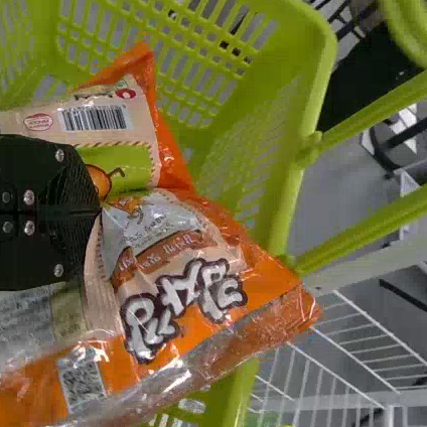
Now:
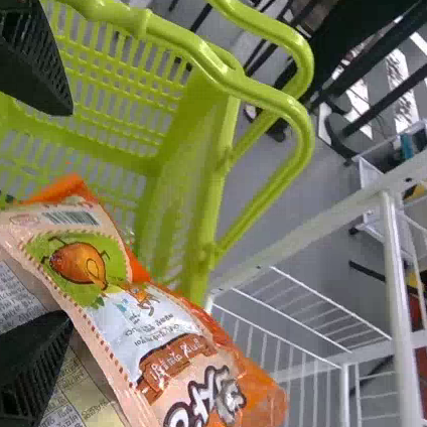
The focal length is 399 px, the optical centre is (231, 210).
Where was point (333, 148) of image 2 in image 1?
[376, 158]
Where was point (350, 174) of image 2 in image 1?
[390, 187]
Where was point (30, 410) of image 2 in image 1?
on the gripper
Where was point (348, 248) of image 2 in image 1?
hidden
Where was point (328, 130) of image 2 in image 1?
[373, 139]
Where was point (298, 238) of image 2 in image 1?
[377, 262]
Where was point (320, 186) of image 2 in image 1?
[358, 197]
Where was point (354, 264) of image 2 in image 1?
[385, 282]
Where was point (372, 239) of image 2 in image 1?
hidden
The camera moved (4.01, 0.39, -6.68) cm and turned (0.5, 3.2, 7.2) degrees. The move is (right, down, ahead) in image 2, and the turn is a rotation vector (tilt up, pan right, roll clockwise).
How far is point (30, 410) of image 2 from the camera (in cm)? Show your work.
In image 1: it moves with the camera, so can't triangulate
Estimated depth ~ 11.7 cm
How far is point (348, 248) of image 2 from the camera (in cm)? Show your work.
In image 1: hidden, so can't triangulate
Estimated depth ~ 196.3 cm
